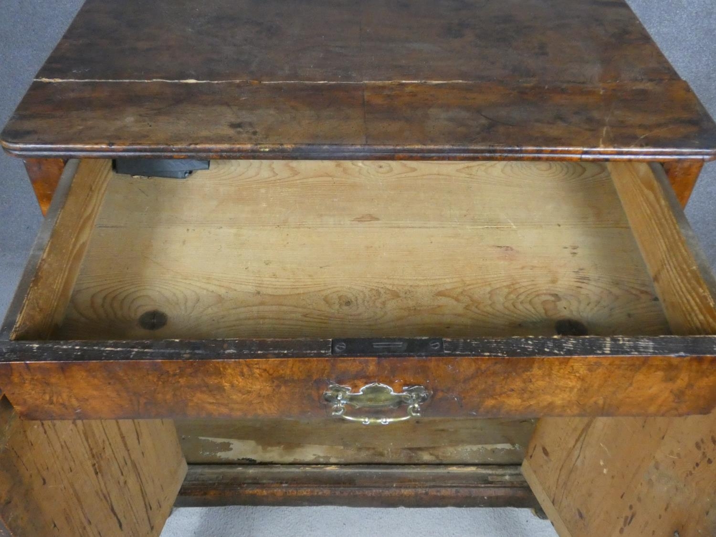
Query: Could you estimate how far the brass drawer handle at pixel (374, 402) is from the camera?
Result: 1.009 meters
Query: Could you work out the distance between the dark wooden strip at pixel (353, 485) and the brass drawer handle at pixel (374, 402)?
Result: 0.518 meters
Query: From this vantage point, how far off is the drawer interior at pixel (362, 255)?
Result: 1.136 meters
